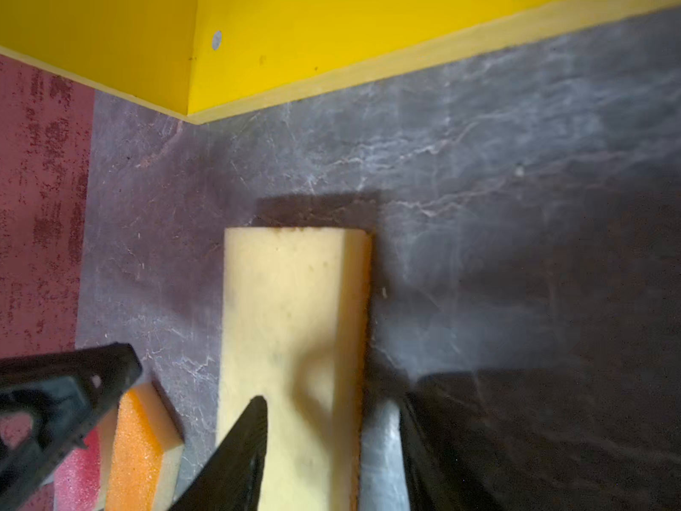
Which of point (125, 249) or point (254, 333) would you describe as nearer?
point (254, 333)

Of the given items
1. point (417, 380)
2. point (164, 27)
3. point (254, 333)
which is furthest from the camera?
point (164, 27)

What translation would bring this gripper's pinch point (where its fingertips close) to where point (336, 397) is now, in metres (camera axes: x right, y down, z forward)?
(0.004, -0.004, 0.002)

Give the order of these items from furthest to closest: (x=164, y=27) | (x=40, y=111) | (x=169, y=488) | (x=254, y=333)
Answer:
(x=40, y=111), (x=169, y=488), (x=164, y=27), (x=254, y=333)

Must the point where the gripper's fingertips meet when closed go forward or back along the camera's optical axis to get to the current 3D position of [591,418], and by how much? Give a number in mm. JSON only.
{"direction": "back", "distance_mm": 24}

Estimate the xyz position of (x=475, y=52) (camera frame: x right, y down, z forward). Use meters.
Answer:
(0.040, -0.057, 0.087)

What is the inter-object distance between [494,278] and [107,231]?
1.351 feet

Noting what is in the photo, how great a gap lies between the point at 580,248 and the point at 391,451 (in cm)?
8.3

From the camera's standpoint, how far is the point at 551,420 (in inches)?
3.01

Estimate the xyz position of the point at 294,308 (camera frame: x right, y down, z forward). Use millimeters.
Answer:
(-17, 18, 105)

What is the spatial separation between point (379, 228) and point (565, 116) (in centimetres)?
5.9

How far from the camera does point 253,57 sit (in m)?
0.137

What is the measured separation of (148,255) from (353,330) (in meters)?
0.232

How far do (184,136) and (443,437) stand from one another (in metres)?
0.235

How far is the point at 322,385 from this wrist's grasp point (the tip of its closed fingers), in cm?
0.8

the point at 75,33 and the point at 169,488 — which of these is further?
the point at 169,488

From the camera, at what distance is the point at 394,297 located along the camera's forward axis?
103 millimetres

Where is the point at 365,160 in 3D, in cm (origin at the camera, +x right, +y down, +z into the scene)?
(0.9, -3.5, 11.1)

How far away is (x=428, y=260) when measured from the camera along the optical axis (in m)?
0.096

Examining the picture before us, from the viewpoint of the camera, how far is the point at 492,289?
0.278ft

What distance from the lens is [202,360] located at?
0.186 metres

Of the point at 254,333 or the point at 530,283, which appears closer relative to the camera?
the point at 530,283

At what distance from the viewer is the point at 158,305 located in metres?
0.233

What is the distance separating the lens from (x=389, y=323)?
10.4 centimetres

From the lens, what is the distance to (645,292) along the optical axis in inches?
2.62

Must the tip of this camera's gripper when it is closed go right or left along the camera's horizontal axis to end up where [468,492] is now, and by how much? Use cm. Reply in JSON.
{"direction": "right", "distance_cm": 3.1}
